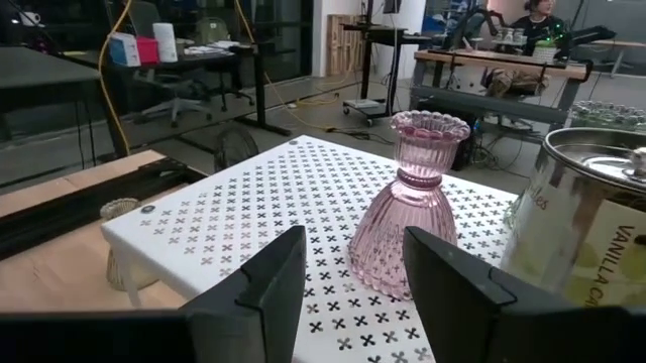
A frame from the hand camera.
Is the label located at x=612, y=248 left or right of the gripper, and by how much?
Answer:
Right 9.5cm.
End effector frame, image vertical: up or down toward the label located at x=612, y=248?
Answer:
Down.
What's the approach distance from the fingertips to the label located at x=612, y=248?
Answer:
About 0.9cm.
